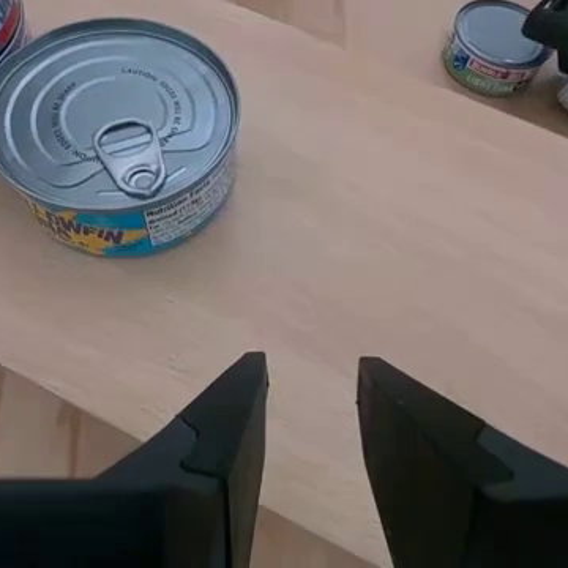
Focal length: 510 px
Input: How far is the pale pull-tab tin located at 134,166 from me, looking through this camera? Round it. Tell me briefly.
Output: The depth is 16 centimetres.
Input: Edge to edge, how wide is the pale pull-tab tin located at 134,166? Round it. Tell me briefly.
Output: The pale pull-tab tin located at 134,166: about 2 centimetres.
